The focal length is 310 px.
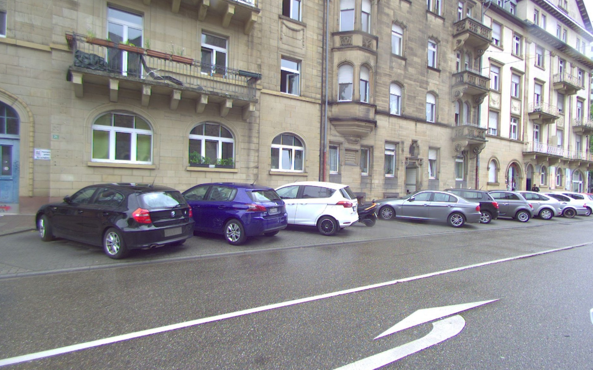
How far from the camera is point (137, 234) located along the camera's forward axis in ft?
20.1

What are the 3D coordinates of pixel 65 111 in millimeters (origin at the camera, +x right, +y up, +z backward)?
(-7803, 2388, -10717)

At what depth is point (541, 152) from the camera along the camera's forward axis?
2896 cm

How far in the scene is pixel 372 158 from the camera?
18750mm

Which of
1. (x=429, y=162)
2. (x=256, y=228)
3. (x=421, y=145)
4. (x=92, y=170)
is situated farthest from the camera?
(x=429, y=162)

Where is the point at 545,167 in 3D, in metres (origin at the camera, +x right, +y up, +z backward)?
(24.90, 1.63, -31.07)

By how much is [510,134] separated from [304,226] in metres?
26.6

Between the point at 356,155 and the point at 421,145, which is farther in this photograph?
the point at 421,145

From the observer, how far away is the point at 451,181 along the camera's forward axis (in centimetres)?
2293

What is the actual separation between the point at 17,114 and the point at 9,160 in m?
1.51

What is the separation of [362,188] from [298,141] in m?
4.78

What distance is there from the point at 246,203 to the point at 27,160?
8221mm

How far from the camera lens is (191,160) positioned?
42.2 ft

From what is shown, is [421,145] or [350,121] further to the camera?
[421,145]

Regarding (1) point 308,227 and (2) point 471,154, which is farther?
(2) point 471,154

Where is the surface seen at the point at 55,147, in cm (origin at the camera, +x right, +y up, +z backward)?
(-804, 120, -1058)

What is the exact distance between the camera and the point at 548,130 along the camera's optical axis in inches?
1235

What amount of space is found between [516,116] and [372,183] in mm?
18762

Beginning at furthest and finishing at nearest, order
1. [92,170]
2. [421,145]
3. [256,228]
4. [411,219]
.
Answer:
[421,145] → [411,219] → [92,170] → [256,228]

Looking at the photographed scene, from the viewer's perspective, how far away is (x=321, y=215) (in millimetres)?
9593

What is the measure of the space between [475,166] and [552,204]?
7.47m

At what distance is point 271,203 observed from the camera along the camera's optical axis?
319 inches

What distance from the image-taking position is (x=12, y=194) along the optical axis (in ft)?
34.7
